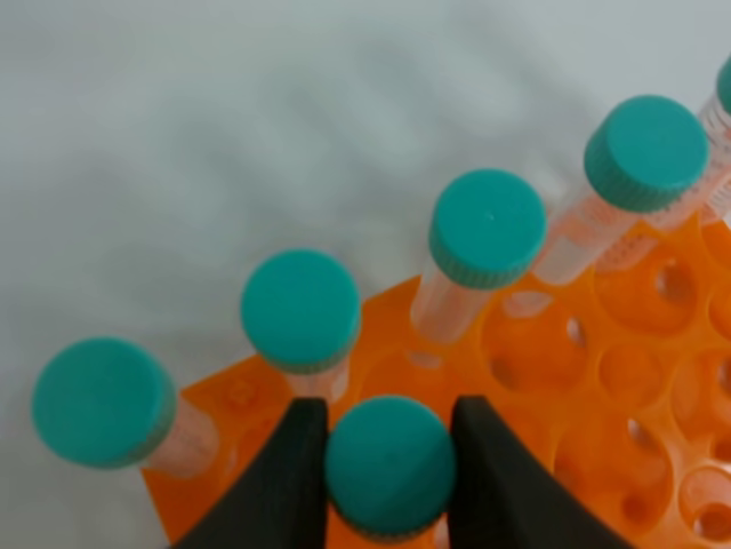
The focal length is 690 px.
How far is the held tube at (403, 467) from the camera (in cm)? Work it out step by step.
Real size ≈ 2.0 cm
Endpoints: (324, 467), (454, 467)
Apparent size = 454 − 324 = 130 px
Distance from the camera = focal length × real size / apparent size = 690 × 2.0 / 130 = 10.6 cm
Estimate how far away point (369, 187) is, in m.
0.236
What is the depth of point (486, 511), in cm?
9.4
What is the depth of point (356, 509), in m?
0.106
